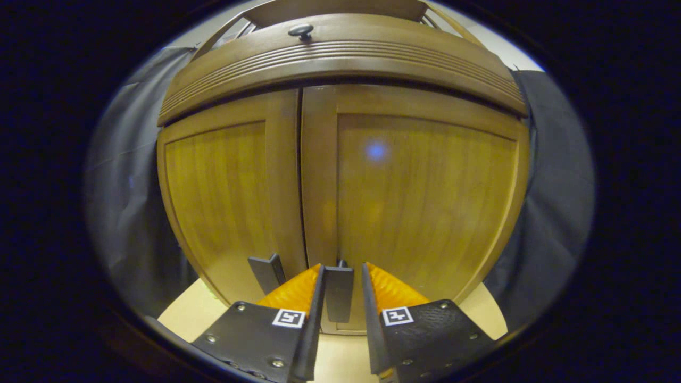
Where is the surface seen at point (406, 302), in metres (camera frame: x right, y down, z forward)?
(0.037, 0.070, 0.075)

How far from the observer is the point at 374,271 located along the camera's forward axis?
0.408 ft

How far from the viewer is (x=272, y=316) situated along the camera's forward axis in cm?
5.7

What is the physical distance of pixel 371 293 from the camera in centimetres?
9.0

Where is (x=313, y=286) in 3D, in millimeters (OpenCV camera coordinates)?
(-20, 72, 102)

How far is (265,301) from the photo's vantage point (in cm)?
7.7

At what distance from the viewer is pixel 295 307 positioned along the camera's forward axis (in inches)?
2.91

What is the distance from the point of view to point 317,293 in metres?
0.09

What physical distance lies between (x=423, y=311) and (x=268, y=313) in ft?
0.25

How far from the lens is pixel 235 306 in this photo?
58 mm

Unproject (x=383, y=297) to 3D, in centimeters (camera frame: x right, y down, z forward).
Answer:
(2.6, 7.0, 8.5)

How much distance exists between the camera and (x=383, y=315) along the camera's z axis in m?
0.06

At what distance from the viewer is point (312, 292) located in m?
0.09
